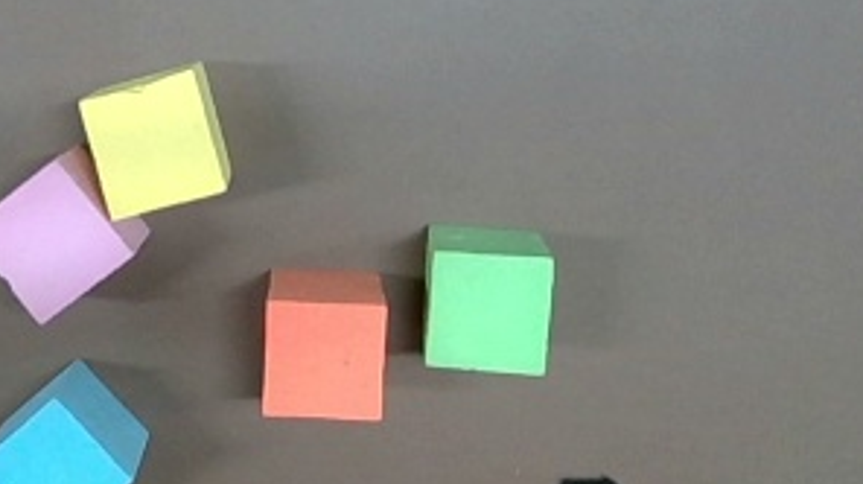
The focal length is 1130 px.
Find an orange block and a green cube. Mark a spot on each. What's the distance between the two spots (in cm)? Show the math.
Orange block: at (327, 316), depth: about 55.6 cm
Green cube: at (488, 272), depth: about 55.7 cm
Difference in the image plane: about 8.2 cm
Depth difference = 55.7 - 55.6 = 0.1 cm
Total distance = sqrt(difference in the image plane^2 + depth difference^2) = sqrt(8.2^2 + 0.1^2) = 8.2 cm
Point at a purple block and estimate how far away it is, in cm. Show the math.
Position in the image: (48, 234)
Edges: (3, 278), (101, 201)
Apparent size = sqrt((101 - 3)^2 + (278 - 201)^2) = 125 px
True size: about 6.3 cm
Depth = focal length * true size / apparent size = 1130 * 6.3 / 125 = 57.0 cm
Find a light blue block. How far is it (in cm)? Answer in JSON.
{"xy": [59, 459], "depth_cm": 56.3}
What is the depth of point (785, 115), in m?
0.603
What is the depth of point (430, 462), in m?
0.625
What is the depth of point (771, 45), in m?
0.599
